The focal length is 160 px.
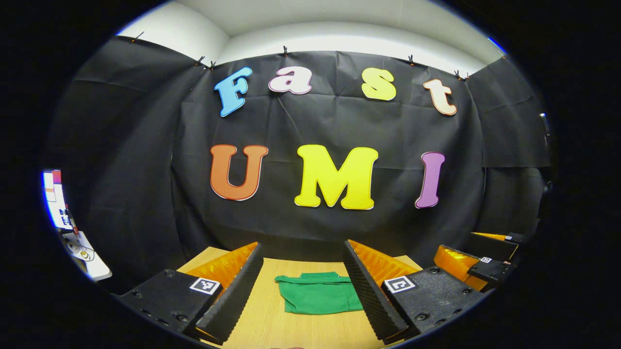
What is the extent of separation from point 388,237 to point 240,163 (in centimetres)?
80.3

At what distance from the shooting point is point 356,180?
63.1cm

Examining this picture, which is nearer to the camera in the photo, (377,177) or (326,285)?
(326,285)

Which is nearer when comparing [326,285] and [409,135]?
[326,285]

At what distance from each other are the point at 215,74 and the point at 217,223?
3.313 ft

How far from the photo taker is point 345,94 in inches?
24.84

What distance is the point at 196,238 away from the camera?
64.1cm

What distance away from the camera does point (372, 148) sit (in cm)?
62.7

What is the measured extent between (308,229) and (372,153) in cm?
46.7

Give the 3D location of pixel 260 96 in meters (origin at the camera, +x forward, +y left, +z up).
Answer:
(0.650, 0.248, 0.456)

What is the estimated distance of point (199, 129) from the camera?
633 mm

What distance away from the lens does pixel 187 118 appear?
0.625m

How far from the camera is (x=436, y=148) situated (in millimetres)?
590

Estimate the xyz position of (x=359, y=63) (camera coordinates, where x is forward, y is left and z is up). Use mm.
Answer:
(599, -268, 705)

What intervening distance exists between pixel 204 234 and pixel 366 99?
1.144 m

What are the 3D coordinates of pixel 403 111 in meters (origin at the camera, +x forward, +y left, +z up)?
(0.612, -0.466, 0.370)

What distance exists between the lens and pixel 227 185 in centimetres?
64.1

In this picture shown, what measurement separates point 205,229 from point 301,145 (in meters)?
0.691

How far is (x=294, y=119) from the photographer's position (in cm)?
64.3

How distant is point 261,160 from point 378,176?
20.28 inches

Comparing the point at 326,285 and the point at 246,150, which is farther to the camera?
the point at 246,150
